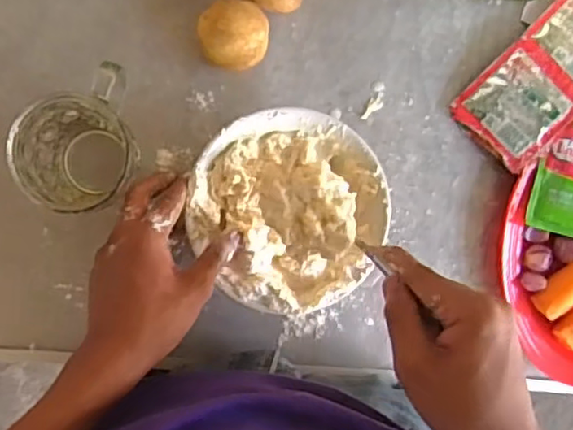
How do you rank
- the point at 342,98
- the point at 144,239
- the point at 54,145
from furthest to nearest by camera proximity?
the point at 342,98 → the point at 54,145 → the point at 144,239

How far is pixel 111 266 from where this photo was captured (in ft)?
1.388

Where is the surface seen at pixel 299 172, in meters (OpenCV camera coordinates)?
(0.009, -0.027, 0.408)

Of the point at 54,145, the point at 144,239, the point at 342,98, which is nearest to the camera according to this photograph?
the point at 144,239

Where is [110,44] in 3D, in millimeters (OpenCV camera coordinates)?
(-143, -138, 508)

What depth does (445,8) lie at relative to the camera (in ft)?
1.768

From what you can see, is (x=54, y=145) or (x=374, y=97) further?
(x=374, y=97)

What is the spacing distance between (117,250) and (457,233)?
11.76 inches

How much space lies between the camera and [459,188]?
1.810 feet

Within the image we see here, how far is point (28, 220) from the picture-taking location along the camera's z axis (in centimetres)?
50.8

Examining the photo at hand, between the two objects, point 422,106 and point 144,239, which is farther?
point 422,106

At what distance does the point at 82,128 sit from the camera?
484 millimetres

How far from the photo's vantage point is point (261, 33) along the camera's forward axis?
1.605 ft

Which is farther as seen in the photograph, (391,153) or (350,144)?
(391,153)

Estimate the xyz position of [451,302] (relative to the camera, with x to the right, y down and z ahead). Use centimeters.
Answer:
(9.5, 5.1, 36.2)

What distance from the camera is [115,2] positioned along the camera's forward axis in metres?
0.509

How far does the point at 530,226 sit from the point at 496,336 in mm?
229

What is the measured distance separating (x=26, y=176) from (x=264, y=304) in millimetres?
195

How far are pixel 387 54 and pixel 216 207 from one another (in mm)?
197

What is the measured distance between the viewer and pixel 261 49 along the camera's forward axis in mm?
495

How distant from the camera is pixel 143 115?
0.513 meters

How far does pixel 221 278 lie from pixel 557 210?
0.957 ft

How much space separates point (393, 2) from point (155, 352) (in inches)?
13.55
